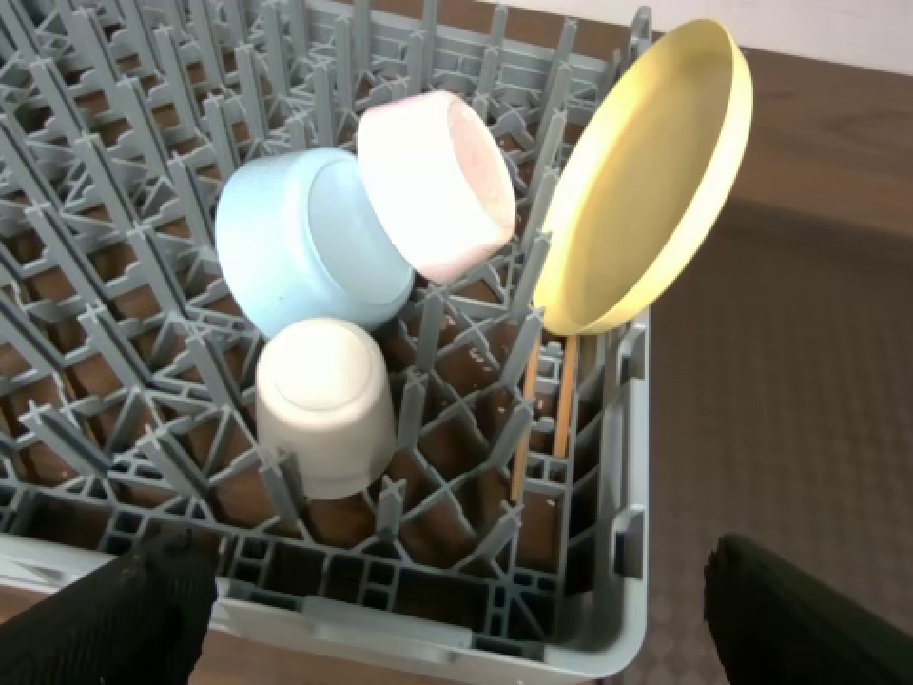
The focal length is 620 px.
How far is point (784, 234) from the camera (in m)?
0.50
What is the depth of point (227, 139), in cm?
40.8
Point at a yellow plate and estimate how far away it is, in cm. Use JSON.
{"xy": [653, 164], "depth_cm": 36.9}
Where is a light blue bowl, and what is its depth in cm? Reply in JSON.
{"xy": [310, 259], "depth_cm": 30.2}
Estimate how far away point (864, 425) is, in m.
0.42
